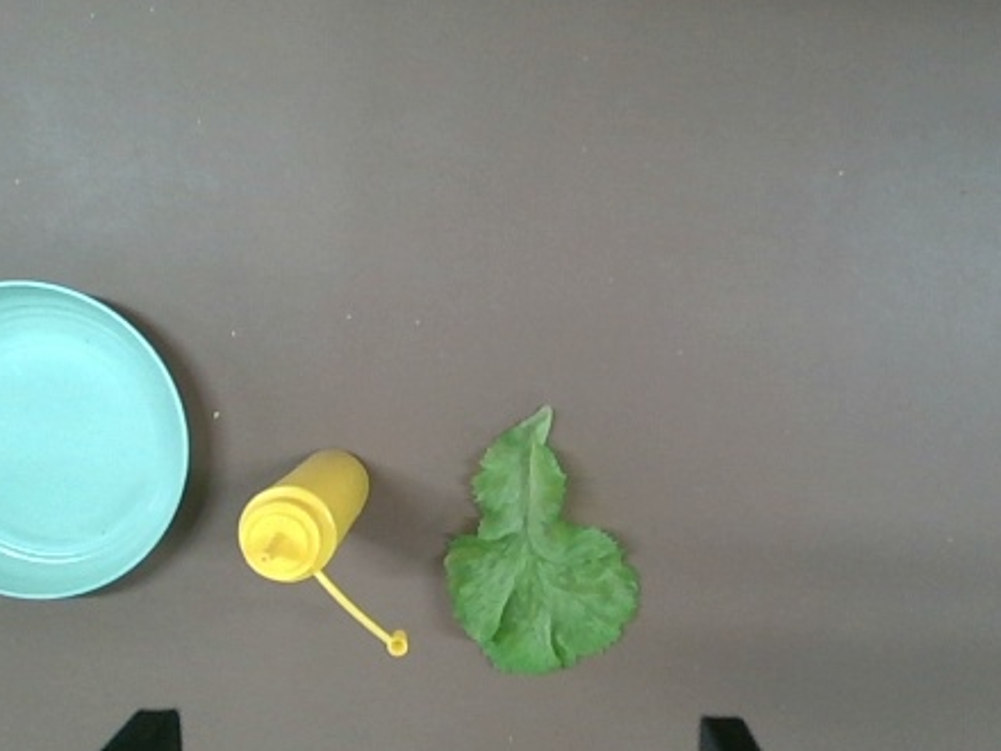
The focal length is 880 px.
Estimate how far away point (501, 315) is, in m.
0.553
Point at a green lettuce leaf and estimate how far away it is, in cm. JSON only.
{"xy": [538, 560], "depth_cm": 55.8}
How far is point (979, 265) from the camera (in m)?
0.547
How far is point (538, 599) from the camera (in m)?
0.562
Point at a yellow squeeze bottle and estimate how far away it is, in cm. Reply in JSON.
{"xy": [303, 513], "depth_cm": 41.9}
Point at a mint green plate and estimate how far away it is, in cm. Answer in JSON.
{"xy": [28, 438], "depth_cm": 55.9}
